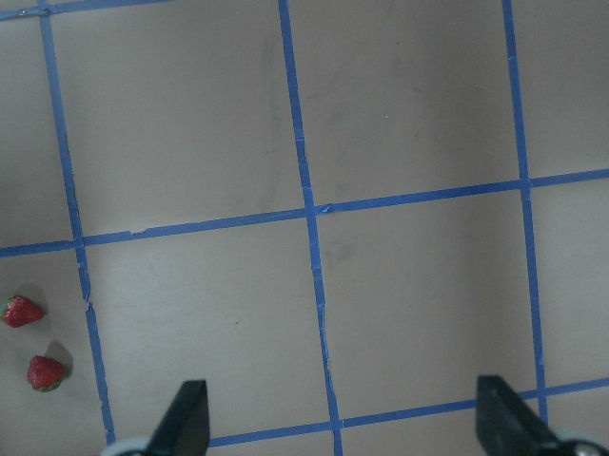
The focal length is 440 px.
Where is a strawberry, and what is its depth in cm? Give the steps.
Pixel: (17, 311)
Edge pixels: (15, 296), (25, 324)
Apparent size = sqrt((25 - 15)**2 + (324 - 296)**2) = 30 px
True size ~ 3.1 cm
Depth = focal length * true size / apparent size = 440 * 3.1 / 30 = 45.5 cm
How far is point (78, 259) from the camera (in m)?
0.461
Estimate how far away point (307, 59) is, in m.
0.457
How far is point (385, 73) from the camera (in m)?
0.462
